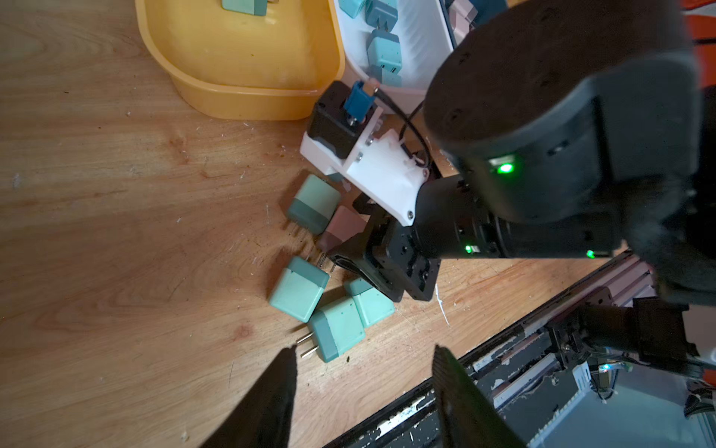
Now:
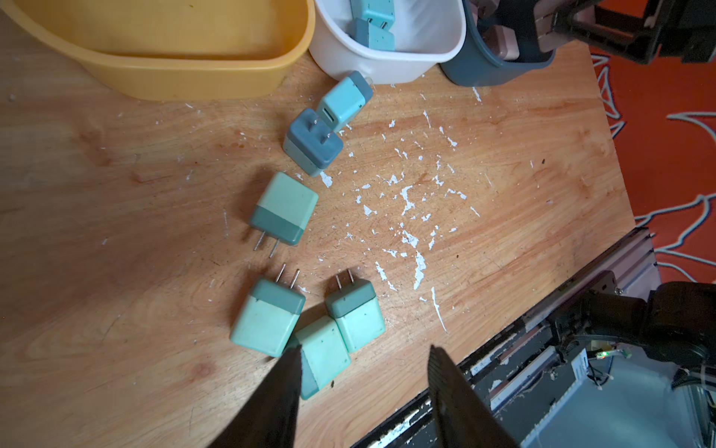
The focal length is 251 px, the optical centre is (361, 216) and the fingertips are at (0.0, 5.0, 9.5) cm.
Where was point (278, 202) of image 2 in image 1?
[310, 196]
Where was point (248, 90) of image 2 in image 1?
[290, 114]
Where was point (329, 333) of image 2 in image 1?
[347, 307]
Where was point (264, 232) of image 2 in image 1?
[297, 223]
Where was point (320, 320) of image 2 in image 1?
[339, 299]
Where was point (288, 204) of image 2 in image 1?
[318, 199]
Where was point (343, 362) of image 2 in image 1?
[359, 334]
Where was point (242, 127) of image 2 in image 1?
[283, 142]
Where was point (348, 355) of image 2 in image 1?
[363, 329]
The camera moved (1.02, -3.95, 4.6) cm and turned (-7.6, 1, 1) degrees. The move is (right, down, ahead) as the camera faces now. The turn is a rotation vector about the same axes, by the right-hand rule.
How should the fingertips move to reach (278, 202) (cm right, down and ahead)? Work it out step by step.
Match in image 1: (310, 196)
Lens distortion: small
Without the rotation = (310, 196) rotated by (7.6, -1, -1) degrees = (304, 163)
Disparity in y = 163 - 202 = -39 px
Pixels from centre = 163 - 216 = -53 px
Depth = (focal length * move down - pixels from centre * move ahead) / disparity = (251 * (-3.95) - (-53) * 4.6) / (-39) = (-991.45 - (-243.8)) / (-39) = -747.65 / (-39) = 19.2 cm
Right of the camera = (x - centre x) * depth / focal length = (278 - 361) * 19.2 / 251 = -6.3 cm
Down from the camera = (y - centre y) * depth / focal length = (202 - 216) * 19.2 / 251 = -1.1 cm
From the fingertips = (right, down, depth) - fingertips = (-6.3, -1.1, 19.2) - (0.0, 5.0, 9.5) = (-6.3, -6.1, 9.7) cm
Would closing now pinch that exact spot? no
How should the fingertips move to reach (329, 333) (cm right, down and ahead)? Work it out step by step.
Match in image 1: (347, 307)
Lens distortion: small
Without the rotation = (347, 307) rotated by (7.6, -1, -1) degrees = (344, 271)
Disparity in y = 271 - 333 = -62 px
Pixels from centre = 271 - 216 = 55 px
Depth = (focal length * move down - pixels from centre * move ahead) / disparity = (251 * (-3.95) - 55 * 4.6) / (-62) = (-991.45 - 253) / (-62) = -1244.45 / (-62) = 20.1 cm
Right of the camera ~ -2.6 cm
Down from the camera ~ 8.7 cm
From the fingertips = (right, down, depth) - fingertips = (-2.6, 8.7, 20.1) - (0.0, 5.0, 9.5) = (-2.6, 3.7, 10.6) cm
Would closing now pinch that exact spot? no
